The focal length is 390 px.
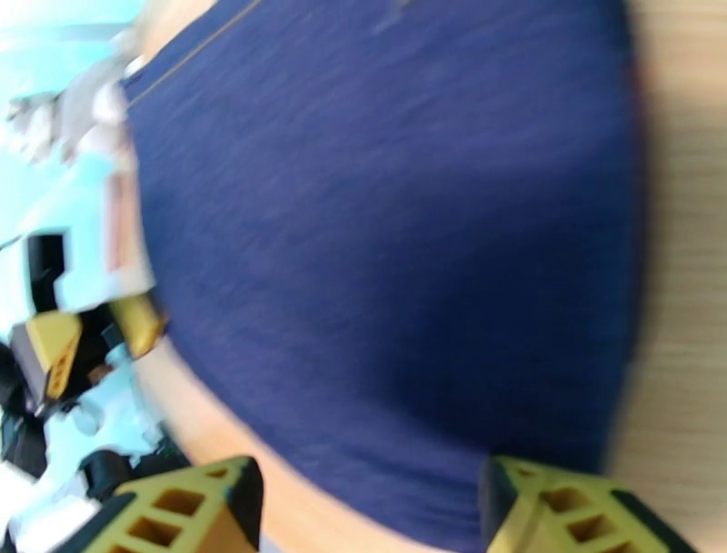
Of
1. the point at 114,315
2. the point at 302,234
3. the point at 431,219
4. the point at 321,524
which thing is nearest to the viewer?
the point at 431,219

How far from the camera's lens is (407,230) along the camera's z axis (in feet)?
0.345

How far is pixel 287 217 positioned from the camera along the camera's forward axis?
5.36 inches

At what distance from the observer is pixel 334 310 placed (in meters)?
0.131

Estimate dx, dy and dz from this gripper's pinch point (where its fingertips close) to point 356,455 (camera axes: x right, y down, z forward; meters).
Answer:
(-0.009, 0.018, 0.051)

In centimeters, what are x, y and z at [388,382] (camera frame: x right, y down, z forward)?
(0.5, 3.1, 12.1)

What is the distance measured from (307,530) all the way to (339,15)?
26.9cm

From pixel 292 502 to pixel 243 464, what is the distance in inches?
6.38

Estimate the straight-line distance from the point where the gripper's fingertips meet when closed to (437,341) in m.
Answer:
0.040

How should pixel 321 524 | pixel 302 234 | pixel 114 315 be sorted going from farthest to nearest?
pixel 114 315 → pixel 321 524 → pixel 302 234

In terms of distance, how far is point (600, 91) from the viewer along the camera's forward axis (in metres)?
0.064

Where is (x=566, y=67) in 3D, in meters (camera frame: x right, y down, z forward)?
(0.044, -0.049, 0.067)

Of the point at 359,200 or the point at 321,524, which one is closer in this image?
the point at 359,200

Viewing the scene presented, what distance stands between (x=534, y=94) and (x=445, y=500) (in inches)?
5.03

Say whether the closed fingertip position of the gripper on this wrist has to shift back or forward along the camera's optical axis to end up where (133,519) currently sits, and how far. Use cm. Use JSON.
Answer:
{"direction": "back", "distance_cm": 3.9}

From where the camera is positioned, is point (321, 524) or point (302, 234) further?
point (321, 524)

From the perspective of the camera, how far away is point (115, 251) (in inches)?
19.49

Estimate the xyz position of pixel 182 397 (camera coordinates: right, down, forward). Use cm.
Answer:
(-19.4, 11.3, 34.1)

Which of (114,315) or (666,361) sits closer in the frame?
(666,361)

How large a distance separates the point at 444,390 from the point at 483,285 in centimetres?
3.4

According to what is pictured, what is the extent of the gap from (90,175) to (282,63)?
0.683 metres

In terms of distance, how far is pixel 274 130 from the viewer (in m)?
0.131

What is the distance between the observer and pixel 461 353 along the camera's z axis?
103 millimetres

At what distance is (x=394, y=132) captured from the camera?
0.327 ft

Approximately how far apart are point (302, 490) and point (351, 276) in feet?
0.480

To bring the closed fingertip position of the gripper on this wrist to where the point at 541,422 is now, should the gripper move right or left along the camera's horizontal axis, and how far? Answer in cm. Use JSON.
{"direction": "right", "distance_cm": 4.3}

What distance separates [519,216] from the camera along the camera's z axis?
0.276ft
